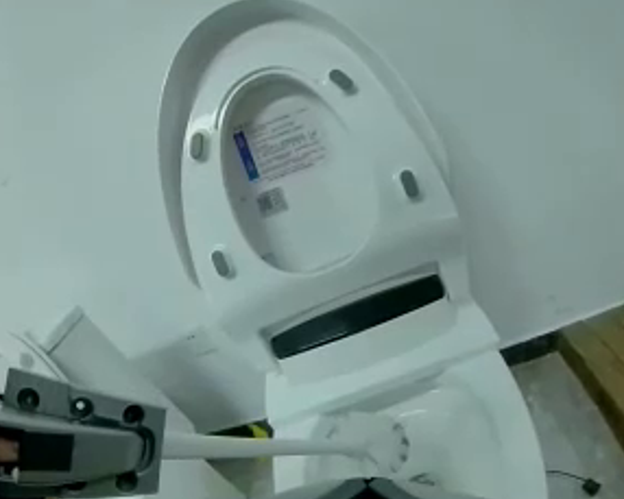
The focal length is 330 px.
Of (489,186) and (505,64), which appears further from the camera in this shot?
(489,186)

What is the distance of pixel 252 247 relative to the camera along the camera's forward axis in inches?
19.62

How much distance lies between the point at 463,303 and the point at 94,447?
1.684 feet

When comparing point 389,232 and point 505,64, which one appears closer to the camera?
point 389,232

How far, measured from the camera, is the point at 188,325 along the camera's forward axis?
0.828 m

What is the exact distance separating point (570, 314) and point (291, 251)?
794 mm

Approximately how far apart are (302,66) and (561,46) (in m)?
0.506

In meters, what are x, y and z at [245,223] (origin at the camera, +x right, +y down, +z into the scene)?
(-0.103, -0.042, 0.523)

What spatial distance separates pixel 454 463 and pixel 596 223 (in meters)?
0.665

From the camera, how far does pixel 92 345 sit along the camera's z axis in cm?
61.4

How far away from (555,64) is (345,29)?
0.424 metres

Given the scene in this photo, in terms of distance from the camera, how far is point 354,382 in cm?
49.7

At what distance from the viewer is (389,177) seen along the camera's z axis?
1.504 feet

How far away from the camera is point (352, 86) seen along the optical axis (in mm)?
464

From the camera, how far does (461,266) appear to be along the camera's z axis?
1.561ft

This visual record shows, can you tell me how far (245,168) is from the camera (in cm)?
55.6

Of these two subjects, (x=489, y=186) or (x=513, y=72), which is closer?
(x=513, y=72)

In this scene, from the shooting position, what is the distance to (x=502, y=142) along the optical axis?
1.970ft

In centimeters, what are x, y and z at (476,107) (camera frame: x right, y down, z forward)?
(30.4, -28.6, 58.0)

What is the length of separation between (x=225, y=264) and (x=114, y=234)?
16.21 inches

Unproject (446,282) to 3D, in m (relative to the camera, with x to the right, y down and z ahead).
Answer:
(0.211, 0.047, 0.489)
